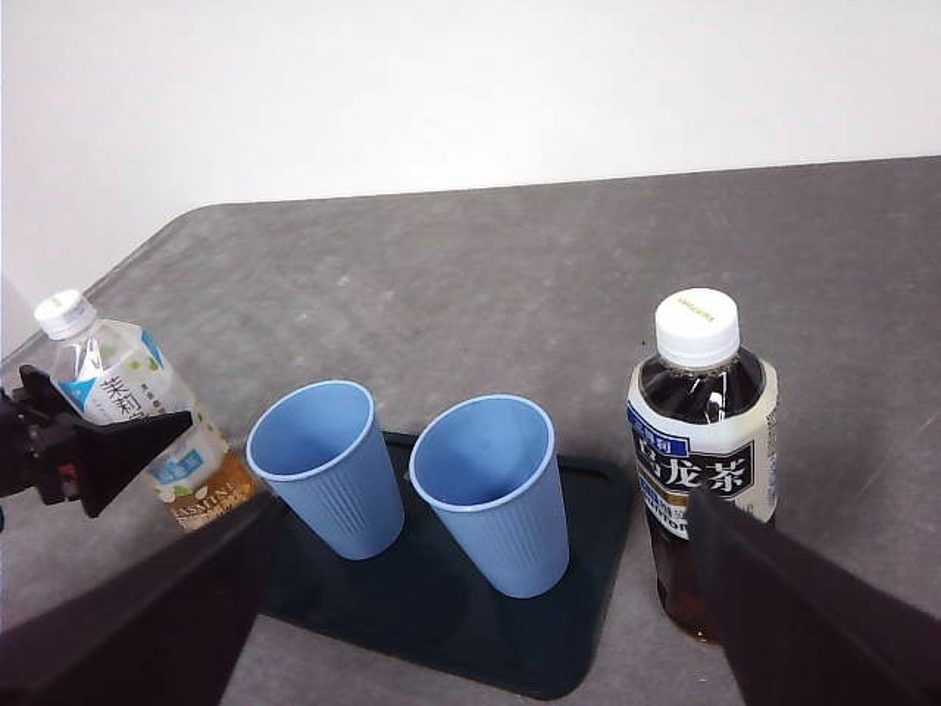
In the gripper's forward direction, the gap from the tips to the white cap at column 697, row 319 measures 13.4 centimetres.
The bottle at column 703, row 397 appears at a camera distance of 25.7 centimetres.
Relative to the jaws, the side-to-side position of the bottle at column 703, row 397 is 8.5 centimetres right.
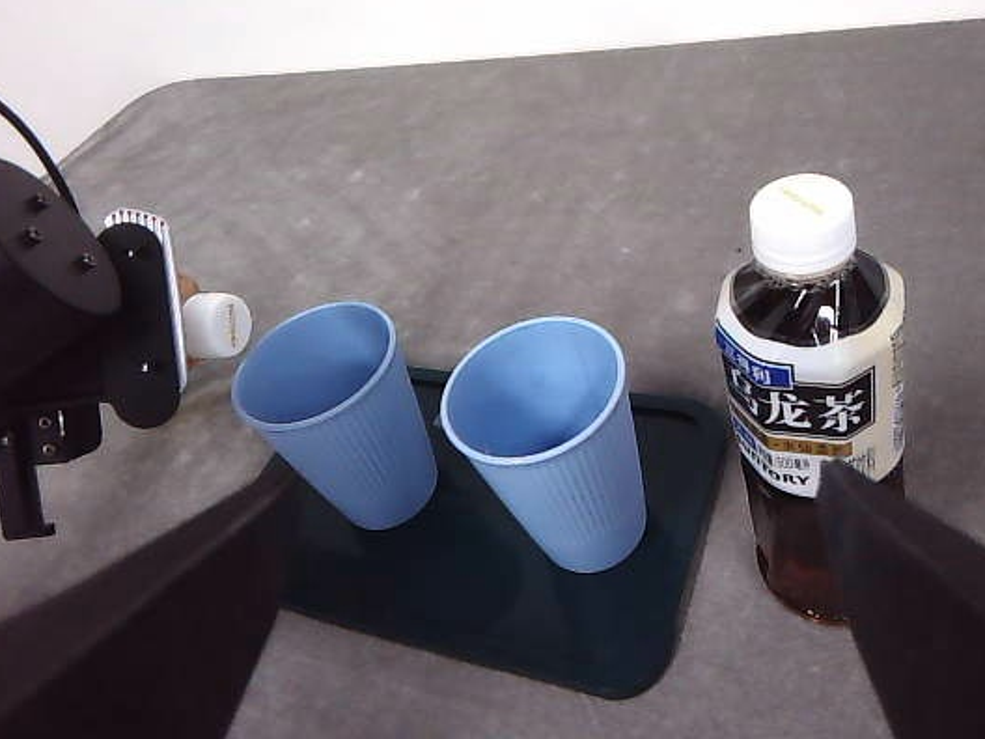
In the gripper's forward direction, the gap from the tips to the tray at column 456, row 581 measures 23.4 centimetres.
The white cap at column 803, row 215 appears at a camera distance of 25.0 centimetres.
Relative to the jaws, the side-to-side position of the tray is 5.2 centimetres left.
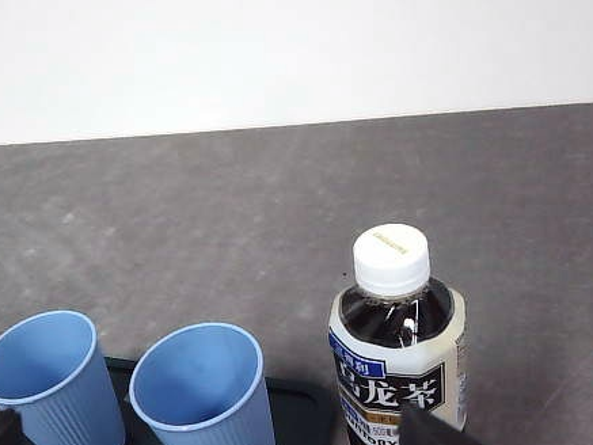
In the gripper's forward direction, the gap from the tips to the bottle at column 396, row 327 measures 13.1 centimetres.
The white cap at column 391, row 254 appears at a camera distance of 25.3 centimetres.
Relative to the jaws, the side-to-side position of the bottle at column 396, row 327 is 7.9 centimetres right.
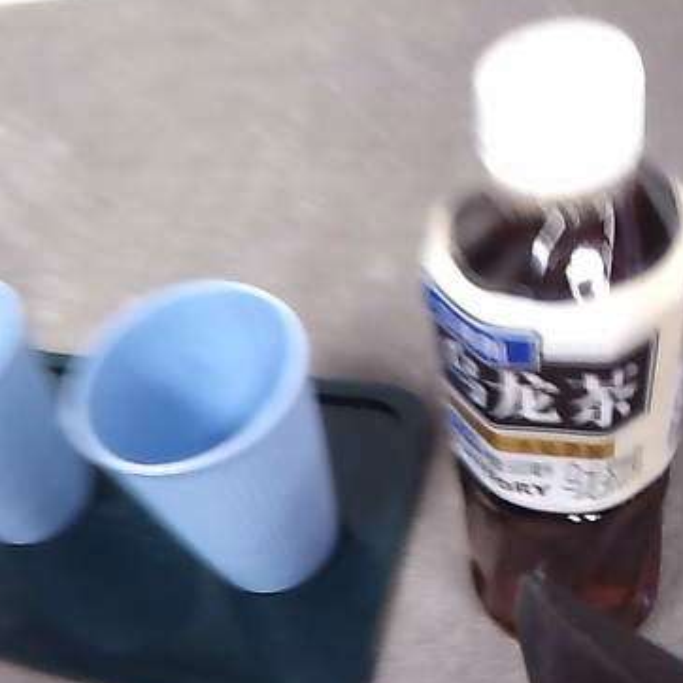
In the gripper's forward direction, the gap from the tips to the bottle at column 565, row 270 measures 7.1 centimetres.
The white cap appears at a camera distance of 16.5 centimetres.
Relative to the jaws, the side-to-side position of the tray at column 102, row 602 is 6.5 centimetres left.
